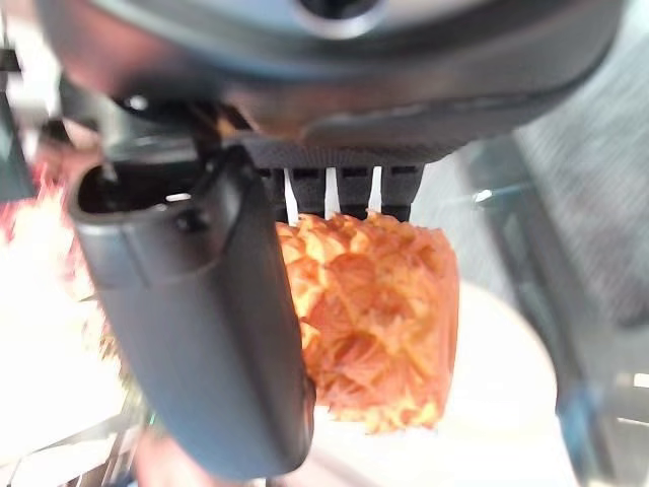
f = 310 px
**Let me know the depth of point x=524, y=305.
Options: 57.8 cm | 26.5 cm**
26.5 cm

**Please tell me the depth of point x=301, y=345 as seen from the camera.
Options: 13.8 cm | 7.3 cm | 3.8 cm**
7.3 cm

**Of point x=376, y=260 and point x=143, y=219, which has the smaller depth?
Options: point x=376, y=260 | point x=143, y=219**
point x=143, y=219

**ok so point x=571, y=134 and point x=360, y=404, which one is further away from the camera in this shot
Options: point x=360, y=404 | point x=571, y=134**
point x=571, y=134

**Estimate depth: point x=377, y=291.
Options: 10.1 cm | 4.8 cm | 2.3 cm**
10.1 cm

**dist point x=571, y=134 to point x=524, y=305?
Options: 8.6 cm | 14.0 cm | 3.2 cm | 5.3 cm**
14.0 cm

